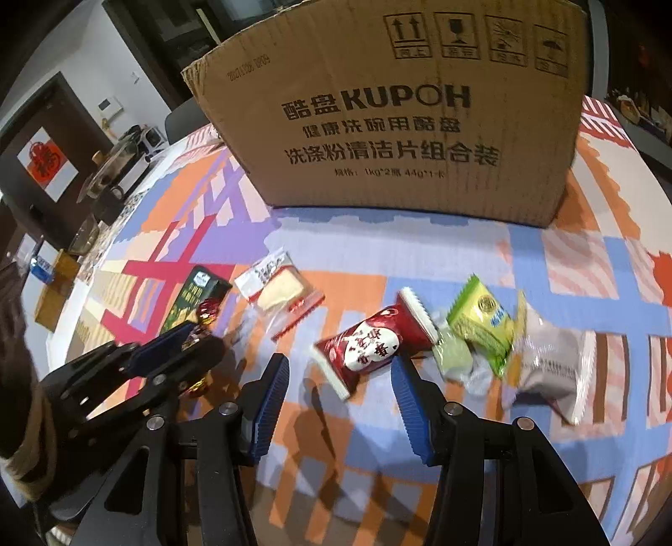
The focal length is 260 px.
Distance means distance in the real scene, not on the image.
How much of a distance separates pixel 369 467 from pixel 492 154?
0.569 feet

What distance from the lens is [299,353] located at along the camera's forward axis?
0.149 meters

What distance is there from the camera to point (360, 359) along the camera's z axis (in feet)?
0.390

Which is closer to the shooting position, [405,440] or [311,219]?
[405,440]

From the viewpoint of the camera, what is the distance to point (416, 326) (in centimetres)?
12.1

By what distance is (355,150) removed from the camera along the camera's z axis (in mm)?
139

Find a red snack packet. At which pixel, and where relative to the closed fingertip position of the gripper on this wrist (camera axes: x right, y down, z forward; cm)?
(369, 340), offset (1.3, -1.2, -0.9)

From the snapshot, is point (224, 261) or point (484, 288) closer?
point (484, 288)

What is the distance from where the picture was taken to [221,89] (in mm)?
113

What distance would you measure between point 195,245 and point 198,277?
0.249 ft

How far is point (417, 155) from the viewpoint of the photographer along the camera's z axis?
128 mm

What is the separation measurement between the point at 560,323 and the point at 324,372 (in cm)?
13.9

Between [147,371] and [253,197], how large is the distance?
19.9cm

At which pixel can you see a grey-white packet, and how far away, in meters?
(550,365), 0.076 meters

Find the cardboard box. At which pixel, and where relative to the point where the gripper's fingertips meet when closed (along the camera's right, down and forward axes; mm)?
[398, 117], offset (29, -125, -20)

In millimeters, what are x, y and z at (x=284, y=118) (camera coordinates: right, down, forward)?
(-33, -103, 129)

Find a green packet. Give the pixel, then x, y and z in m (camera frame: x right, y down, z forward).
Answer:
(483, 328), at (0.067, 0.018, 0.107)

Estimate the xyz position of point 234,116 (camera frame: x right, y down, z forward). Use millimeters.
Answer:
(-70, -114, 134)

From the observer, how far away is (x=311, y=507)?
101 mm

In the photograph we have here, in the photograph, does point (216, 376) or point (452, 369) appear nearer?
point (452, 369)

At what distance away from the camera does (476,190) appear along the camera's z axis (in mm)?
134
